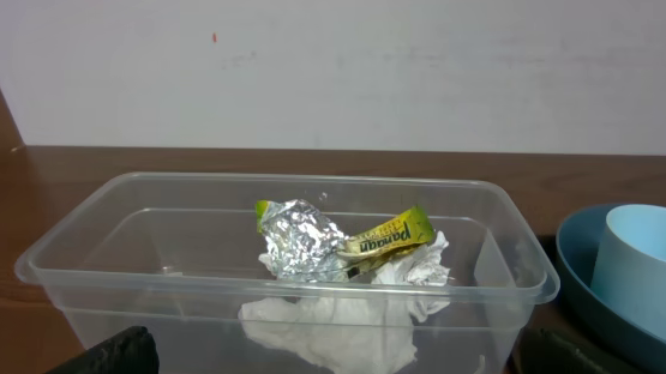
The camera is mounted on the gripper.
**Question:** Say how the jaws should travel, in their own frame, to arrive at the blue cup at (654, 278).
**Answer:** 207 mm to the right, then 79 mm down, then 135 mm forward

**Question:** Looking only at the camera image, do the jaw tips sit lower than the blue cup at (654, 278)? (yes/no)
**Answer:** Yes

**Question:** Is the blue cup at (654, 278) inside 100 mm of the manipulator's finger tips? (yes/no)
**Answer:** No

